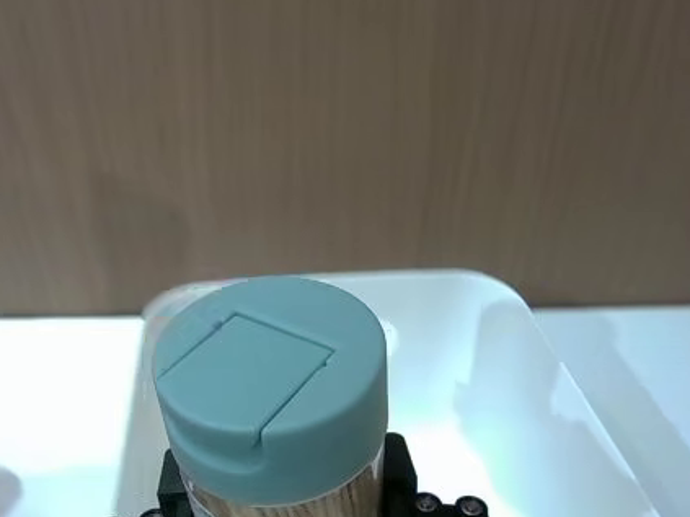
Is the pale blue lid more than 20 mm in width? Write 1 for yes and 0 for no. 1
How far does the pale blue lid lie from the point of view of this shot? approximately 115 mm
